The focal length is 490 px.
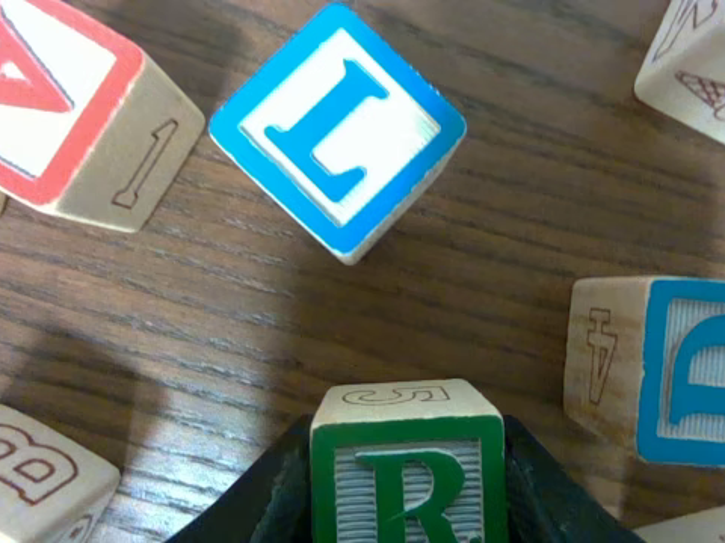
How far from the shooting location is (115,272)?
106 millimetres

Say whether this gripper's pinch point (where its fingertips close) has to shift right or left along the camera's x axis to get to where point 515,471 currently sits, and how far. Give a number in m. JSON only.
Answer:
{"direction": "right", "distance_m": 0.017}

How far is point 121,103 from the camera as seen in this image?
7.8 centimetres

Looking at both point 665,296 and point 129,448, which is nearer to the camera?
point 665,296

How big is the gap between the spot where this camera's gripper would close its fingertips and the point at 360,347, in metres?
0.02

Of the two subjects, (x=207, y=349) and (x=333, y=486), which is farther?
(x=207, y=349)

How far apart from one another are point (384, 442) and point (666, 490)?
0.07 metres

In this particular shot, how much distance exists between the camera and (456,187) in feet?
0.35

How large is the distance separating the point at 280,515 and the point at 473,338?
0.05m

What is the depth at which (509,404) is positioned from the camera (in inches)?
4.11

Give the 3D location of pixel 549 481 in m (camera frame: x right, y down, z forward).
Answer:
(0.026, 0.029, 0.066)

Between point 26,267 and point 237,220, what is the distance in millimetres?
44

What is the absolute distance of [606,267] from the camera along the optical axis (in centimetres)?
10.5

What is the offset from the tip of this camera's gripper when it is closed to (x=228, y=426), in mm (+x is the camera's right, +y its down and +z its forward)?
(-34, -1, 10)

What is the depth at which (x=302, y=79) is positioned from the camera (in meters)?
0.08

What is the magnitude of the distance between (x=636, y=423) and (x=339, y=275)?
2.45 inches

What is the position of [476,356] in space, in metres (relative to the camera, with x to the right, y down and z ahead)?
(0.025, 0.018, 0.105)

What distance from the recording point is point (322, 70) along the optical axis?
0.08 m

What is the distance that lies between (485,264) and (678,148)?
0.05 metres

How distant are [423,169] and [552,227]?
44 mm

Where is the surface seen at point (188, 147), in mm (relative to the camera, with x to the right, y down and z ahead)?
(-36, -26, 104)

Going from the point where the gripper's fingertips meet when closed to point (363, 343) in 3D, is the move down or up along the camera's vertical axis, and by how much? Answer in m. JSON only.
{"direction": "up", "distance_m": 0.018}

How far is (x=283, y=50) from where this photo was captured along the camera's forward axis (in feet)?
0.25

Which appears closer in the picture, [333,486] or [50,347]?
[333,486]

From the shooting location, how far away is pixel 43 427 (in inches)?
4.04
